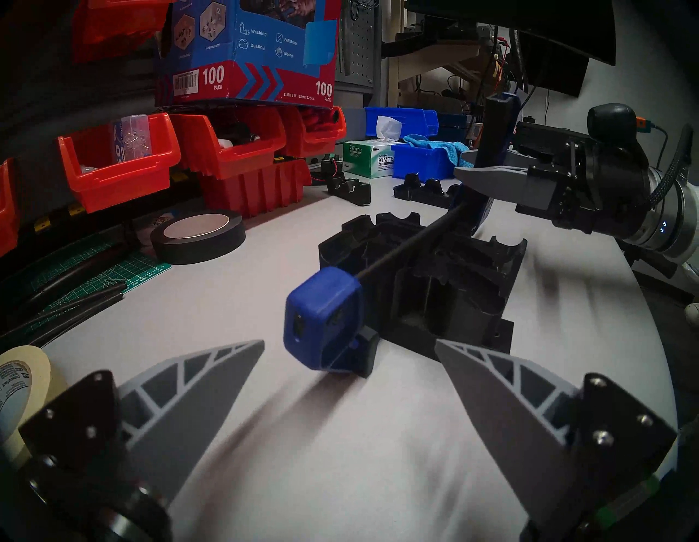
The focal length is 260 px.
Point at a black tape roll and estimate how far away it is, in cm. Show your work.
Pixel: (195, 238)
Endpoints: (153, 248), (244, 226)
Apparent size = √((244 - 153)² + (248 - 226)²) = 94 px
Actual size ≈ 10.4 cm
Depth = focal length × actual size / apparent size = 260 × 10.4 / 94 = 28.8 cm
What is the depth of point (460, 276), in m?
0.154
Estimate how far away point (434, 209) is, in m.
0.433
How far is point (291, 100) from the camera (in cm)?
30.1
